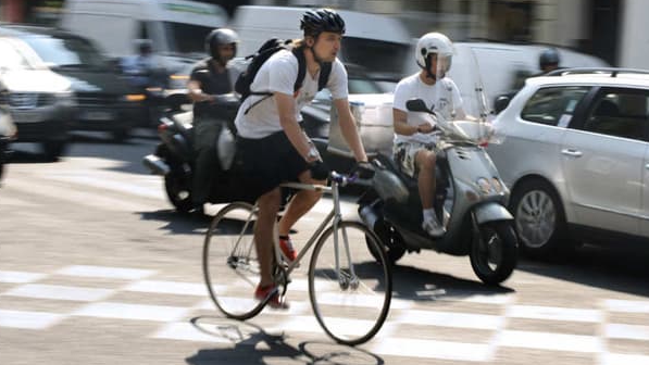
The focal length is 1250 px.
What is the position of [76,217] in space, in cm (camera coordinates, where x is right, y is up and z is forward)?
(-227, -32, 1148)

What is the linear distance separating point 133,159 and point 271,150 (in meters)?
10.5

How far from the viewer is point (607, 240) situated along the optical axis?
31.7ft

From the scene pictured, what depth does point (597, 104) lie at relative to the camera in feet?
32.5

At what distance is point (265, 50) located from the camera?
7.04 m

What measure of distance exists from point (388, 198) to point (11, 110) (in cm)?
826

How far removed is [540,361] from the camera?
21.9 feet

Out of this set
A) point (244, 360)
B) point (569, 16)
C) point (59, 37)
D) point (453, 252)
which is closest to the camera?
point (244, 360)

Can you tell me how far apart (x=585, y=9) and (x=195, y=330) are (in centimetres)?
1753

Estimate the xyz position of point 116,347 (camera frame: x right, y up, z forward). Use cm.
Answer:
(-112, -89, 678)

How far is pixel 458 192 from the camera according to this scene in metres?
9.05

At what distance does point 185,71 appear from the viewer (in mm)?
20732

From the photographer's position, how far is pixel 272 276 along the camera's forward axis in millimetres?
7228

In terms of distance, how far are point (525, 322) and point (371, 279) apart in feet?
4.34

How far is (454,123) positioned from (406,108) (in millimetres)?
380

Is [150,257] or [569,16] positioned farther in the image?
[569,16]

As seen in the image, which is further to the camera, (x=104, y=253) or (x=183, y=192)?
(x=183, y=192)

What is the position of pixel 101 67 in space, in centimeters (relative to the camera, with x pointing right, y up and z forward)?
(-347, 179, 1957)

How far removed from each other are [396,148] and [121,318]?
2.90 m

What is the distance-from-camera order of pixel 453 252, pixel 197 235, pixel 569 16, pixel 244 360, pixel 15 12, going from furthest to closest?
pixel 15 12 > pixel 569 16 > pixel 197 235 > pixel 453 252 > pixel 244 360

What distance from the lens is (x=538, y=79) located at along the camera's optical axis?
10623mm

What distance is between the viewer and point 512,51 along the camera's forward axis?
16642mm

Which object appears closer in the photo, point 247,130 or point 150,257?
point 247,130
